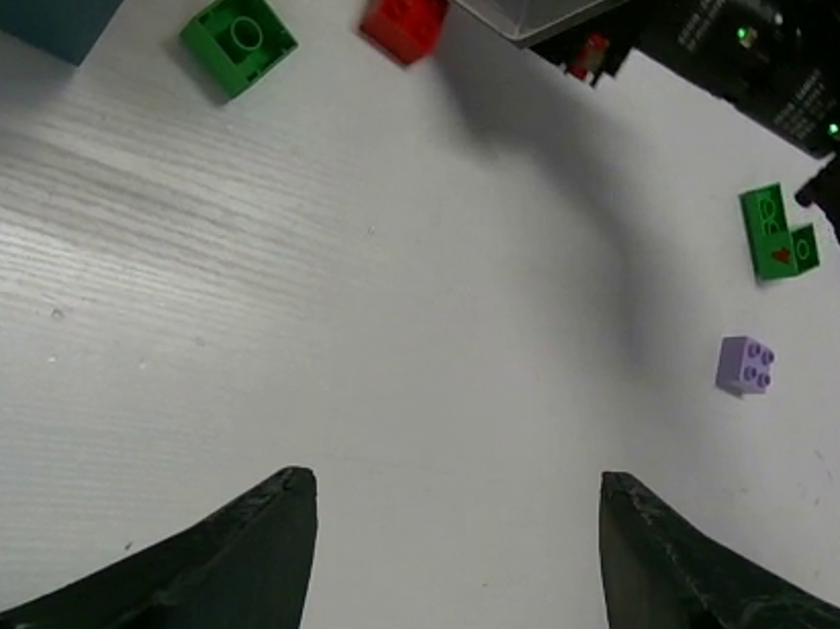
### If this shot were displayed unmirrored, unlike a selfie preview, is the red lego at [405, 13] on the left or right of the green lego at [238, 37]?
Right

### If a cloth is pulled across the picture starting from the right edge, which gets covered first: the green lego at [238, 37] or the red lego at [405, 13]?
The red lego

